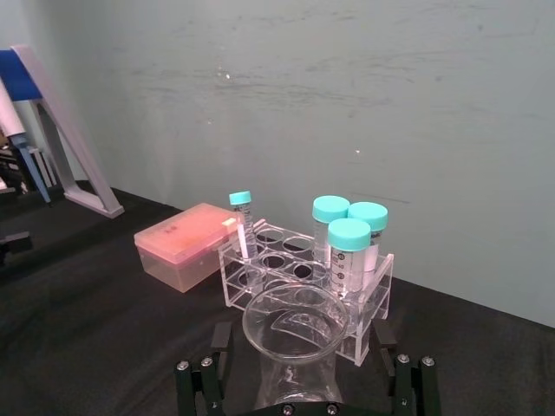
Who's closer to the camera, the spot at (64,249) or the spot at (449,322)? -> the spot at (449,322)
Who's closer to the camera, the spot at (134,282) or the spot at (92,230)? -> the spot at (134,282)
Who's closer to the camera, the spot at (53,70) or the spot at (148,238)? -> the spot at (148,238)
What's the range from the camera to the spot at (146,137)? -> about 41.7 in
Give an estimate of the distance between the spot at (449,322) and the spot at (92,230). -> about 20.5 in
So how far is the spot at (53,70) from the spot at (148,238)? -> about 46.4 in
